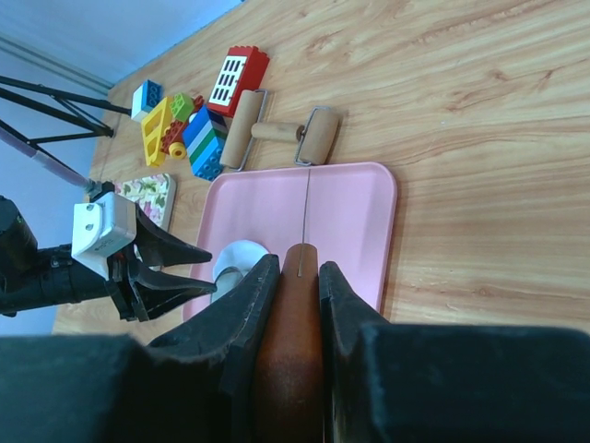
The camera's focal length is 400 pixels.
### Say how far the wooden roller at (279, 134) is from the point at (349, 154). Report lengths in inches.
3.9 in

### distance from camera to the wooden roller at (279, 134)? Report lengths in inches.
Maybe 18.7 in.

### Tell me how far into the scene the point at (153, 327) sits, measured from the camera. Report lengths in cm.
I'd say 61.7 cm.

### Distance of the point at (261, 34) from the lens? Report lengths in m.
0.597 m from the camera.

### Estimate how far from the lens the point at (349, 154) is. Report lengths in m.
The camera is 0.421 m from the point at (349, 154).

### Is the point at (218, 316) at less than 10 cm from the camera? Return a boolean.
true

